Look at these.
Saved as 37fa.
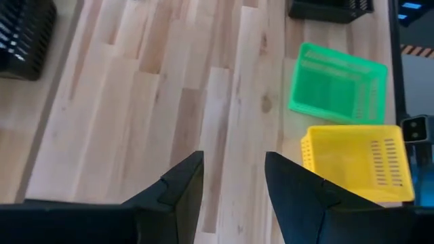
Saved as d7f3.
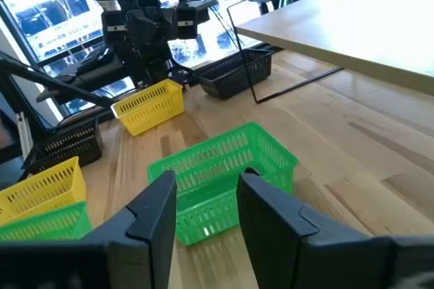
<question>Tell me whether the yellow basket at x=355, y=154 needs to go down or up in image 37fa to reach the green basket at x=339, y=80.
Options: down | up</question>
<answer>up</answer>
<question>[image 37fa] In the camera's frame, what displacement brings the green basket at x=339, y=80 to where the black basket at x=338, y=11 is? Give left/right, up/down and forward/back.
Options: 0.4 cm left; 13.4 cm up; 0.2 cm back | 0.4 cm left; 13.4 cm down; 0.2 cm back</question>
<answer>0.4 cm left; 13.4 cm up; 0.2 cm back</answer>
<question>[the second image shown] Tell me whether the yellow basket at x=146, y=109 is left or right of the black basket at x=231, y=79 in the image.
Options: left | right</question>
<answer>left</answer>
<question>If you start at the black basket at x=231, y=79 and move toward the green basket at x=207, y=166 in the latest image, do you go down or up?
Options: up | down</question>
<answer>down</answer>
